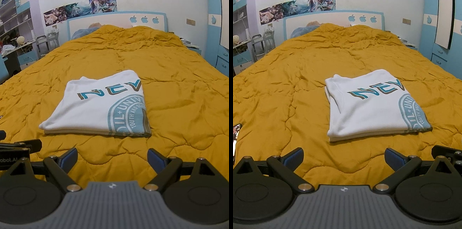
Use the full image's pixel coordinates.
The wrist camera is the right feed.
1. Tell me which of the point at (383,45) and the point at (299,35) sits nearer to the lens.
The point at (383,45)
2. What's the camera depth reading for the mustard quilted bedspread at (290,74)? Measure in meters.
0.58 m
3. Estimate the distance that separates the point at (248,57) and the mustard quilted bedspread at (290,74). Measure in meters.
1.66 m
4. Does the point at (237,71) appear deeper in the image than the point at (333,50)?
Yes
5. Checking: how far is the point at (248,57) from my camera right now? Measure in meters.
1.45 m
6. Estimate how far from the lens the point at (434,39) is. Measure in meters.
1.49 m
7. Between the point at (439,148) and the point at (333,50), what's the distance? Measure in meters.
1.03 m
8. Range to the point at (439,148)? Measure in meters.
0.13 m
